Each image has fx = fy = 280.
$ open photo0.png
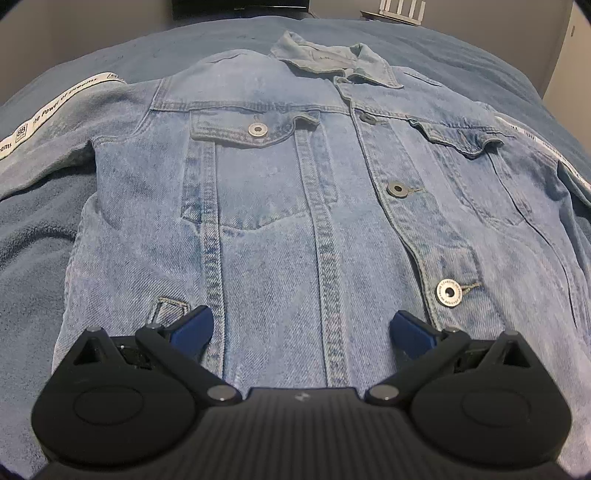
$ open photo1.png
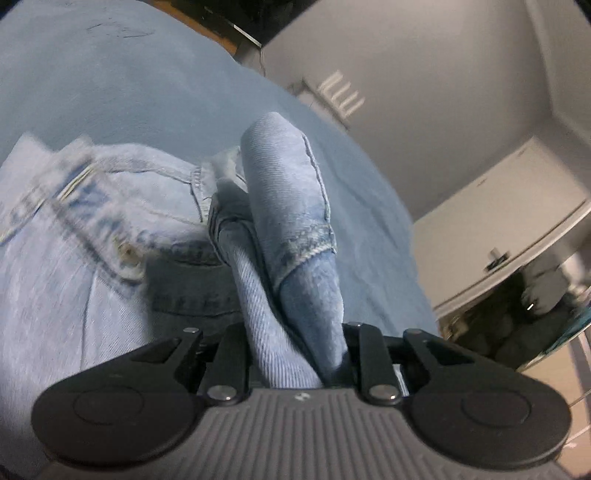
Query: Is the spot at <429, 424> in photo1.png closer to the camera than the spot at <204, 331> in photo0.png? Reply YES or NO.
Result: YES
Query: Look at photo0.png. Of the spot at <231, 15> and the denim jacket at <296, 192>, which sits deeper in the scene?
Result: the spot at <231, 15>
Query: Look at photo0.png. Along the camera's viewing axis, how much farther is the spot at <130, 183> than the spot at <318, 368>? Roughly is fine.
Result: 59mm
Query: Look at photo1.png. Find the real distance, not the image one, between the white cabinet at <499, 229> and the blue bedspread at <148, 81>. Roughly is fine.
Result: 2807mm
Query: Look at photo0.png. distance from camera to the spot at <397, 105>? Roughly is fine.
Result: 311mm
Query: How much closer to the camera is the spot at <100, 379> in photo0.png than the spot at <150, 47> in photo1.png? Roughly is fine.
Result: 322mm
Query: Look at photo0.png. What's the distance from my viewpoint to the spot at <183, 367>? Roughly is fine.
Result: 71mm
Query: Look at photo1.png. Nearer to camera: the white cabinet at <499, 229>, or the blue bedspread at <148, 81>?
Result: the blue bedspread
